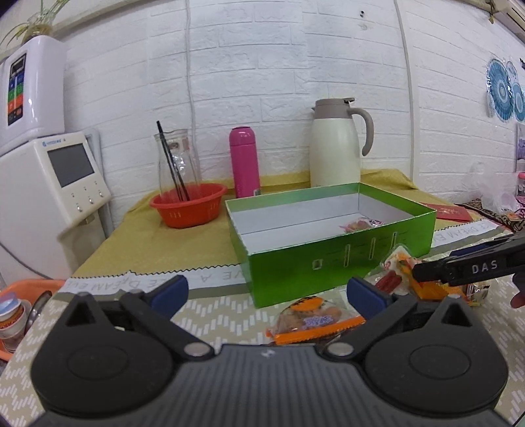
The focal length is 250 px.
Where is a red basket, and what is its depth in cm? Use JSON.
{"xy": [188, 206], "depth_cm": 47.6}
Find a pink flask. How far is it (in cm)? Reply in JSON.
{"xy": [244, 160], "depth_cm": 55.9}
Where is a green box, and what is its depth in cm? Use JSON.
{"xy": [328, 258], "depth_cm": 26.2}
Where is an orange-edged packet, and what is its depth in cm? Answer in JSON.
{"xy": [312, 321], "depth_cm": 17.4}
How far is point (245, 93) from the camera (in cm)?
58.5
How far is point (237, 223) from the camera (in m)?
0.440
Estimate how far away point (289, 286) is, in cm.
26.0
